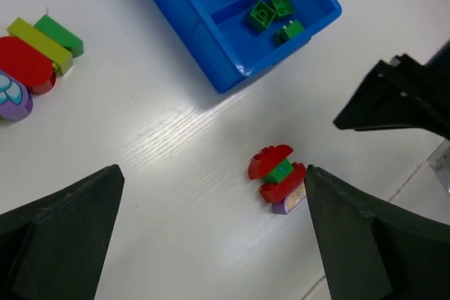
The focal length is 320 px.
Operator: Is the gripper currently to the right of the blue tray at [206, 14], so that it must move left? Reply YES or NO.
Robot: YES.
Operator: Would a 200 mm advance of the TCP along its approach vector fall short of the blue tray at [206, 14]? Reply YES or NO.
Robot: YES.
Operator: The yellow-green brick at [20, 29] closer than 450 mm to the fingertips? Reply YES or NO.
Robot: YES.
